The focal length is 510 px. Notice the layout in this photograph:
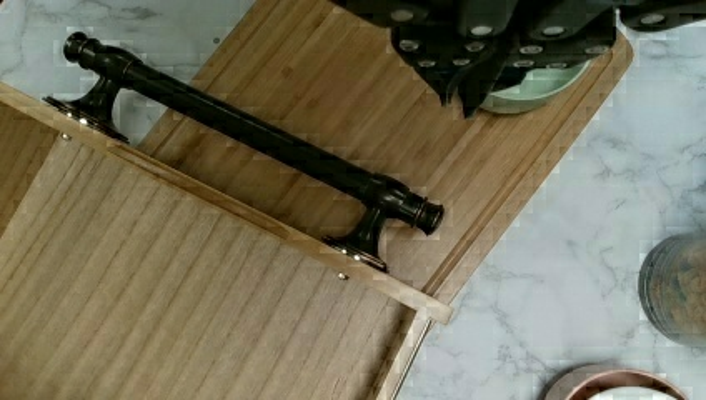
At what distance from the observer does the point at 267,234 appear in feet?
1.108

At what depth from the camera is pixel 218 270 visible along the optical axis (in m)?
0.420

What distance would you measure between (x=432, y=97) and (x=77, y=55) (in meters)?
0.282

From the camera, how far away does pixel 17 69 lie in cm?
49.0

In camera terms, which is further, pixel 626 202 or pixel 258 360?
pixel 626 202

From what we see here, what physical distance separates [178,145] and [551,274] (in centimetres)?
33.9

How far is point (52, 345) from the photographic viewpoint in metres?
0.419

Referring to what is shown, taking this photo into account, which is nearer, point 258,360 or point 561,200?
point 258,360

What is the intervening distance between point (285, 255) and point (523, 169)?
21.1cm

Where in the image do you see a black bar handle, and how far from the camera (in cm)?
[250, 139], 37.6 cm

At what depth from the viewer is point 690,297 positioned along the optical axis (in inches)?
14.47

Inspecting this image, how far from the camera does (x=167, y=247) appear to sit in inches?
16.72

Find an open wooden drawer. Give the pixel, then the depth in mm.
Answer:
(167, 307), 418 mm

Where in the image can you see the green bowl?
(536, 94)

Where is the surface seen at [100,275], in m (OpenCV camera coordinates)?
(-0.214, 0.067, 0.425)

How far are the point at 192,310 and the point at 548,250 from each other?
30.0cm

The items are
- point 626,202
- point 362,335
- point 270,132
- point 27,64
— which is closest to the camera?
point 270,132

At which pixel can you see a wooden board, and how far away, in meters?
(333,92), 0.452 meters

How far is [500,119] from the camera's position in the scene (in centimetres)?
43.9

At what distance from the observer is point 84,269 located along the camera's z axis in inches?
16.77

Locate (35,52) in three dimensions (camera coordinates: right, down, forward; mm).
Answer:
(-311, -136, 491)
